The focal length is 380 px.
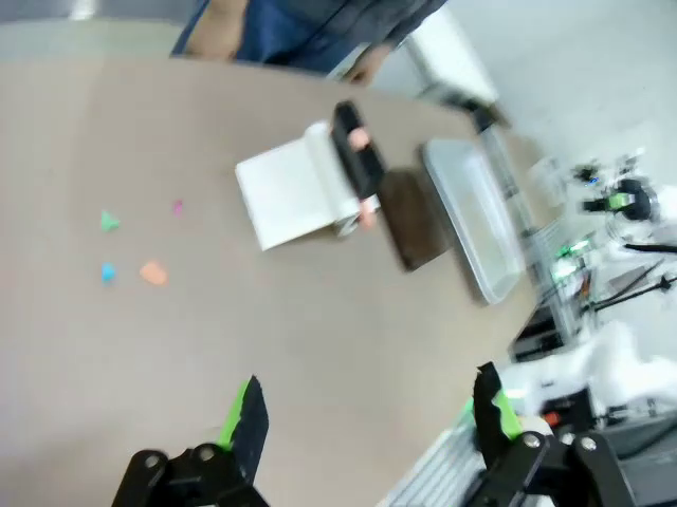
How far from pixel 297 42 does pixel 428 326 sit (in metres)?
0.55

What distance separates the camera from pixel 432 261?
2.103 ft

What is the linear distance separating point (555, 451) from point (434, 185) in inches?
27.27

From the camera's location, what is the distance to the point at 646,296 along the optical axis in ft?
8.96

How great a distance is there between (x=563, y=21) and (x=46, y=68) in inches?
143.54

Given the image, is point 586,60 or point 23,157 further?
point 586,60

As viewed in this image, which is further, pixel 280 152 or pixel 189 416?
pixel 280 152

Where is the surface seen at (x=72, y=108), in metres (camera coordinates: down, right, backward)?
(-0.150, -0.263, -0.295)

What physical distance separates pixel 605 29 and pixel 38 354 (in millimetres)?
4012

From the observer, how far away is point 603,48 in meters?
2.47

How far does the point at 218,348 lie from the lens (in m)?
0.34

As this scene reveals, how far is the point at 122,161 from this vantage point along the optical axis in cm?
32.4

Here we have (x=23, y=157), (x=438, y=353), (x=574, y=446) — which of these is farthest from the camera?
(x=438, y=353)

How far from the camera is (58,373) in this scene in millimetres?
233

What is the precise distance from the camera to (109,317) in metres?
0.28

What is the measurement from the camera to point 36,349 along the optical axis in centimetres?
22.6

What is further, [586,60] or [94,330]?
[586,60]

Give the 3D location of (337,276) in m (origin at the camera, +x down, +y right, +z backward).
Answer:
(0.021, 0.000, -0.476)

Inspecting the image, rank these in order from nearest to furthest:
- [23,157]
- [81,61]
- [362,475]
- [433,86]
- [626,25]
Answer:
[23,157]
[81,61]
[362,475]
[433,86]
[626,25]

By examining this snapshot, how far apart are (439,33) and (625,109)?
2559mm

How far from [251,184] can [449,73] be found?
0.98 metres

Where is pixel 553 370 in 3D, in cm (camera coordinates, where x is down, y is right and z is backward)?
(27.8, 53.9, -83.0)

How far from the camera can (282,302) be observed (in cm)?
40.7
